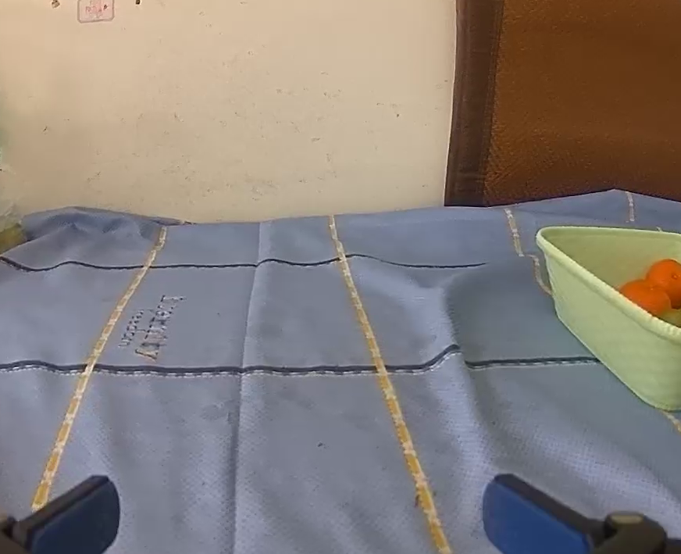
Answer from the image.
**How distant is the spot at pixel (162, 110) from the spot at pixel (237, 184) in inches? Number only.**
3.9

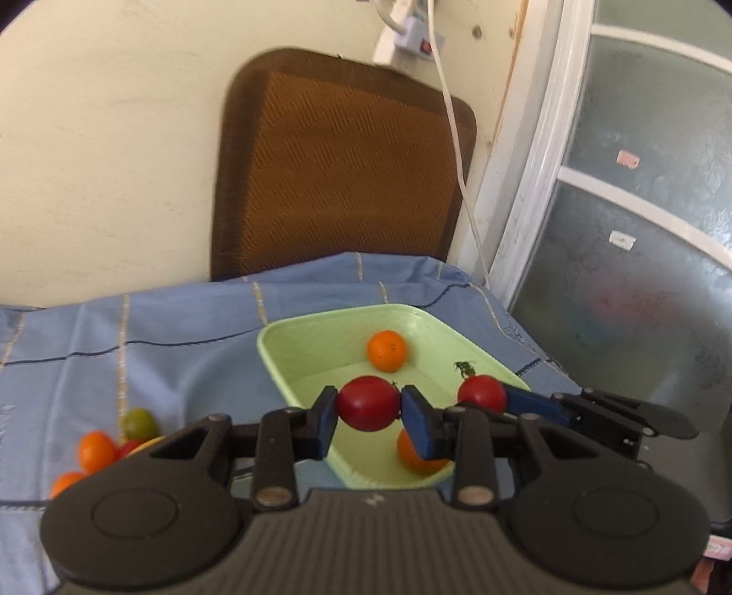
**How distant is the spot at pixel (267, 385) from the spot at pixel (258, 128) in inches? Number only.**
10.0

